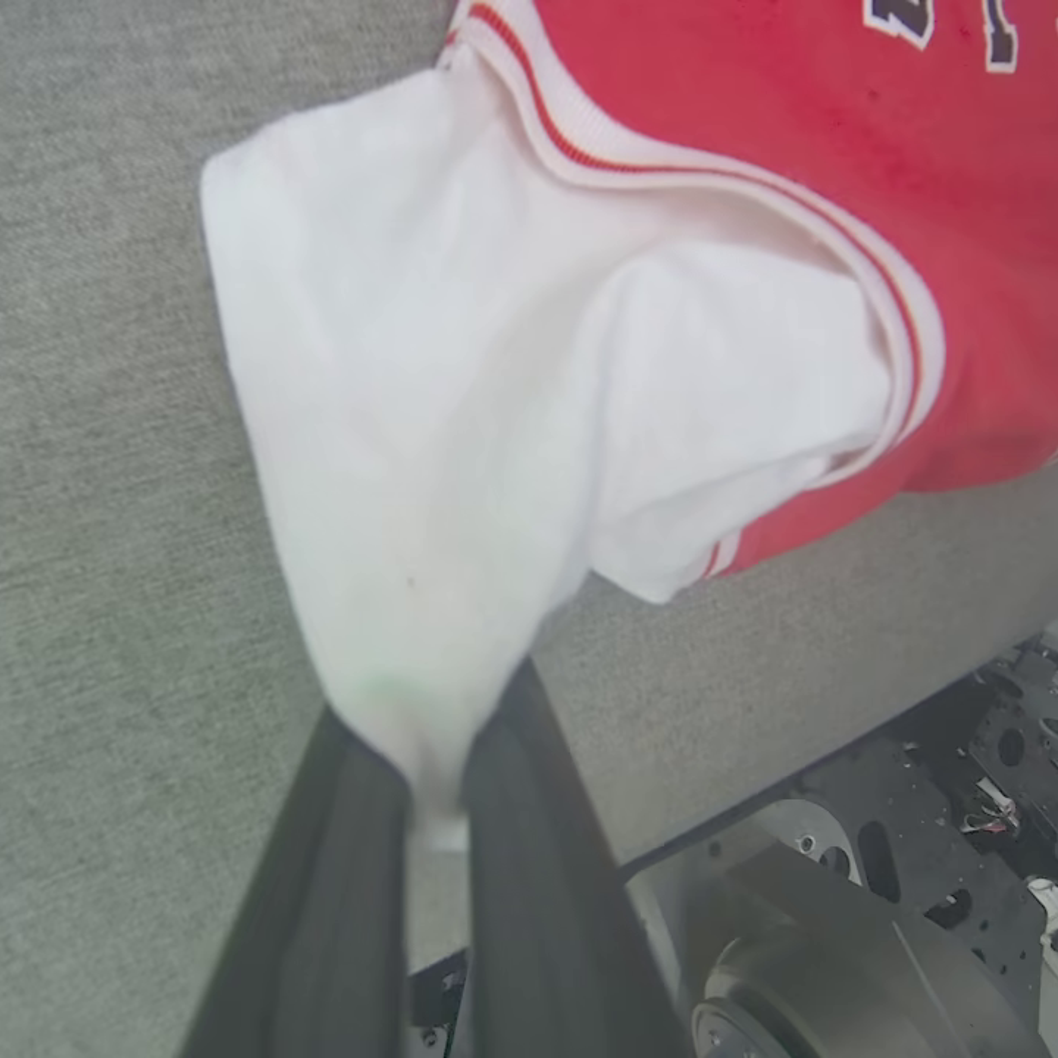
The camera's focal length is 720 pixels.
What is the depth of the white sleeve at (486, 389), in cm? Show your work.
Physical size ≈ 11.2 cm
Endpoints: (247, 140), (679, 589)
Apparent size = √((679 − 247)² + (589 − 140)²) = 623 px
Distance = focal length × physical size / apparent size = 720 × 11.2 / 623 = 12.9 cm
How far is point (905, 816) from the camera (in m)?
0.50
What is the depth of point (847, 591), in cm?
18.5
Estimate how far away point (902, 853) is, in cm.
49.9
